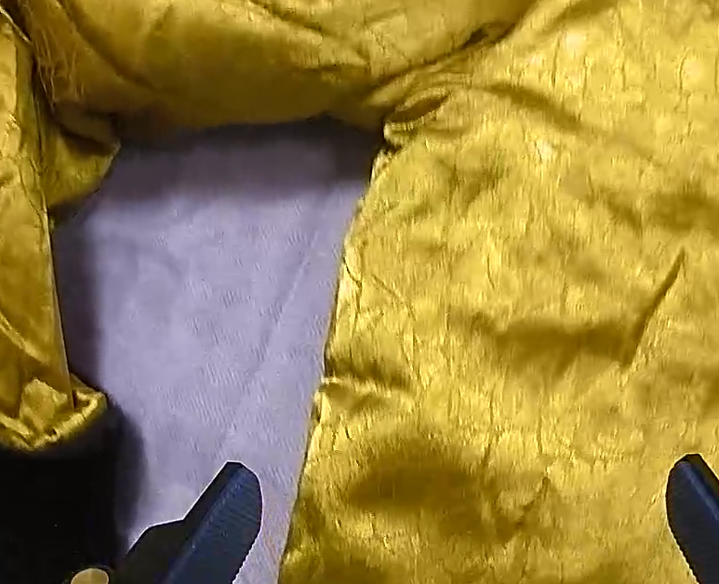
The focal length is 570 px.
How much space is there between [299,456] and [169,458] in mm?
56

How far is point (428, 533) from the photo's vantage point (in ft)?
0.542

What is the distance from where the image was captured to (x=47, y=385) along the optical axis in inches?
7.72

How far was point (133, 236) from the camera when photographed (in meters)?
0.252

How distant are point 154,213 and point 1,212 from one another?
0.079 m

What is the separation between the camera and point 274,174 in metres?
0.244

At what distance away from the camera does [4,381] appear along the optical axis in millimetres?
186

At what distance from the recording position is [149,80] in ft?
0.634

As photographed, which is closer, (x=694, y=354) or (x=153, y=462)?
(x=694, y=354)

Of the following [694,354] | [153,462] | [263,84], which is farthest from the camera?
[153,462]

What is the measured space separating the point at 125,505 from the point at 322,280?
126mm

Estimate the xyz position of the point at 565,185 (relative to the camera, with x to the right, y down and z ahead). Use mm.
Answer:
(69, -37, 183)

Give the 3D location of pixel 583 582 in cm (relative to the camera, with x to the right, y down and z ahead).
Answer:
(6.7, 9.2, 15.3)

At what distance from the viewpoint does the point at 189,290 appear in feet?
0.776

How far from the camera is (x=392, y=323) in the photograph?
18.7 centimetres

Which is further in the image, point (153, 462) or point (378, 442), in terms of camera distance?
point (153, 462)

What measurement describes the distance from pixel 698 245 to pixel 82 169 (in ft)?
0.889

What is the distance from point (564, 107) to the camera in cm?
19.0

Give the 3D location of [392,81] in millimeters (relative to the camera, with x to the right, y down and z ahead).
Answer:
(10, -75, 195)

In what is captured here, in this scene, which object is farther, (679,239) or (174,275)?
(174,275)

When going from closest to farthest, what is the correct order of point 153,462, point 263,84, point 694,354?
1. point 694,354
2. point 263,84
3. point 153,462

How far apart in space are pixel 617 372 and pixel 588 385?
1.1 centimetres
